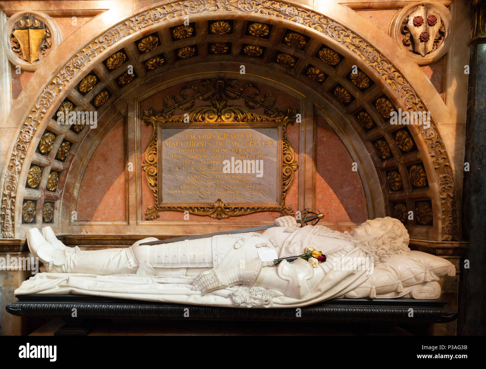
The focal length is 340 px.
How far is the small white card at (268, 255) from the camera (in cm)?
317.2
